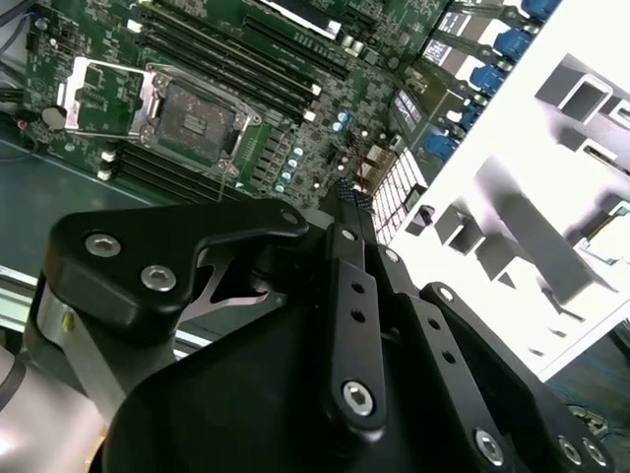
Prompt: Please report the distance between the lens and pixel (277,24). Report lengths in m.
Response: About 0.299m

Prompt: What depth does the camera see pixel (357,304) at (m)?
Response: About 0.086m

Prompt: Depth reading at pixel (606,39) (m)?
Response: About 0.309m

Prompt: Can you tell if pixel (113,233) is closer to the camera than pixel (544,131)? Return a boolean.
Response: True

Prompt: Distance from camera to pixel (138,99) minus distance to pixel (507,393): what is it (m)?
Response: About 0.233m

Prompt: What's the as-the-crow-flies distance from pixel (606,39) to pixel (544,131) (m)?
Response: About 0.079m

